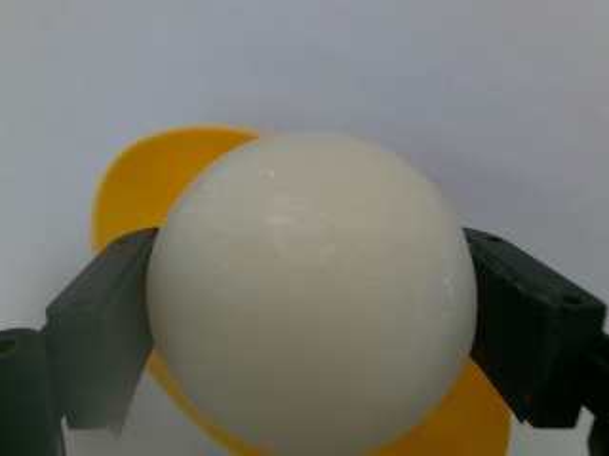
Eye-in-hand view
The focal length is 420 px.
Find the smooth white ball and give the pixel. (311,314)
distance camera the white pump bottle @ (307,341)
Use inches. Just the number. no white pump bottle in view
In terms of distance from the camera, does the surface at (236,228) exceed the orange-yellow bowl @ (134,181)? no
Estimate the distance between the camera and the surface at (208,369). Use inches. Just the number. 2.9
